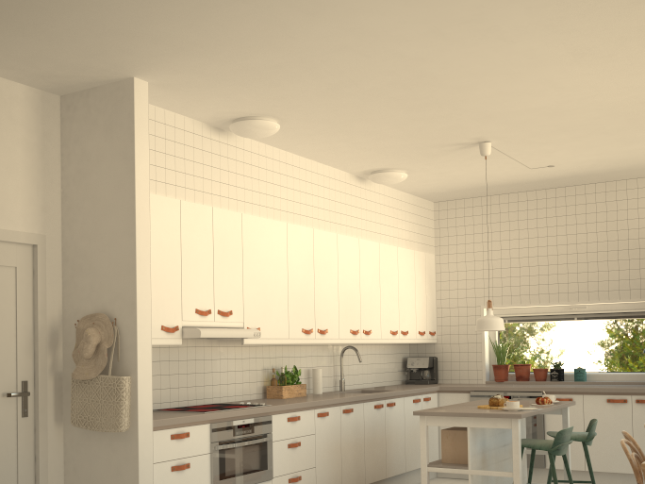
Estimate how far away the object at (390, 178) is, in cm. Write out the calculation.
Edge pixels: (367, 177), (407, 177)
Physical span: about 35.9 cm
Span in the image = 407 - 367 = 40 px
Focal length: about 840 px
Distance = focal length * physical span / span in the image = 840 * 35.9 / 40 = 753.9 cm
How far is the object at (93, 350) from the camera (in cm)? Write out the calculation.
Edge pixels: (97, 313), (89, 379)
Physical span: about 38.8 cm
Span in the image = sqrt((97 - 89)^2 + (379 - 313)^2) = 66 px
Distance = focal length * physical span / span in the image = 840 * 38.8 / 66 = 493.8 cm
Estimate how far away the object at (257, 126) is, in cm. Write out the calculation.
Edge pixels: (229, 127), (279, 129)
Physical span: about 35.2 cm
Span in the image = sqrt((279 - 229)^2 + (129 - 127)^2) = 50 px
Distance = focal length * physical span / span in the image = 840 * 35.2 / 50 = 591.4 cm
